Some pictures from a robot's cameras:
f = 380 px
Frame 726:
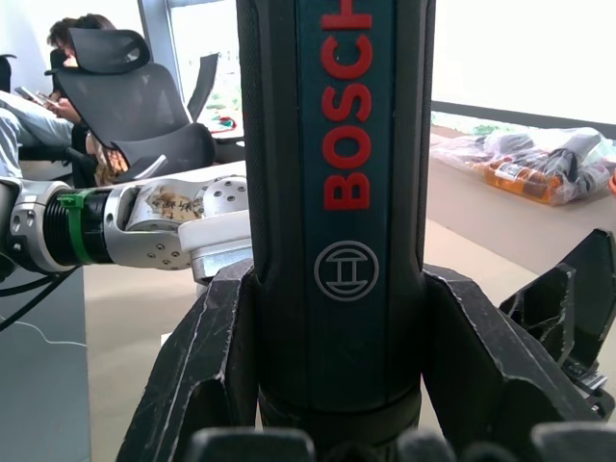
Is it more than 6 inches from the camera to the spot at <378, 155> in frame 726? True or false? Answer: False.
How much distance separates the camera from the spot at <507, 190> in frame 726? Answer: 21.5 inches.
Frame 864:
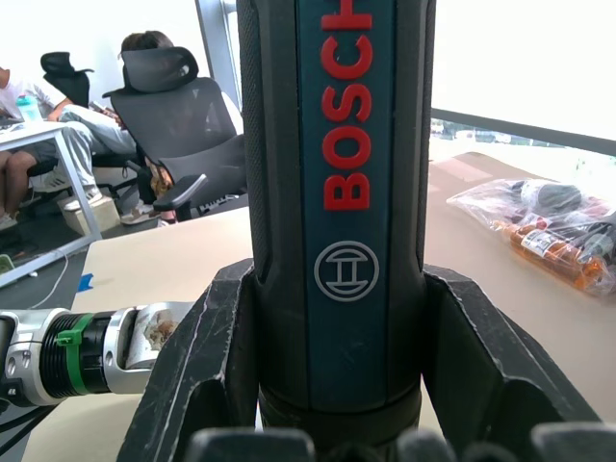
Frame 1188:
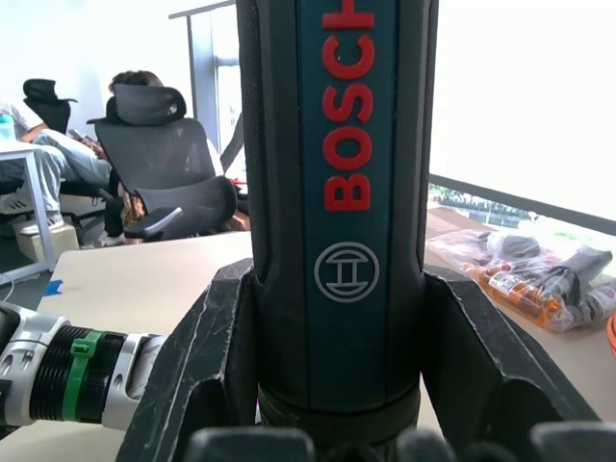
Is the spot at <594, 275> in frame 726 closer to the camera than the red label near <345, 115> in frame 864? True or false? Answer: False.
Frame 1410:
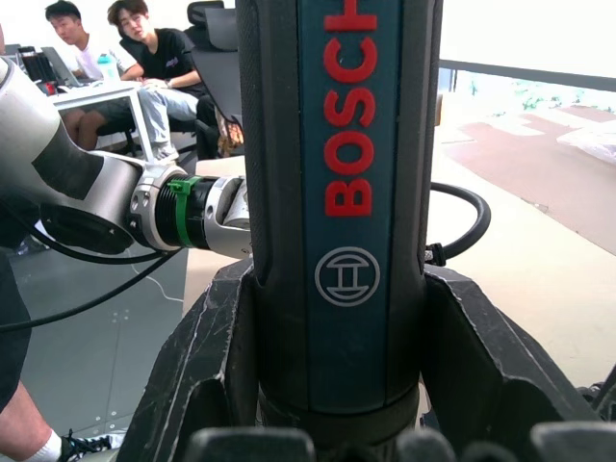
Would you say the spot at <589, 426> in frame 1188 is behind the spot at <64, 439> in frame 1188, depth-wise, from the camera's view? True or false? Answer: False.
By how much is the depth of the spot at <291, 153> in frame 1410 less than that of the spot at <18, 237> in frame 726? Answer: 7.7 inches.
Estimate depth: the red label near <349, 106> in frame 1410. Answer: 2.3 inches.
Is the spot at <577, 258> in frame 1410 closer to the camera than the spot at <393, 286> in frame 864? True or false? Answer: False.
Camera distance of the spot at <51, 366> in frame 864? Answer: 9.8 inches.
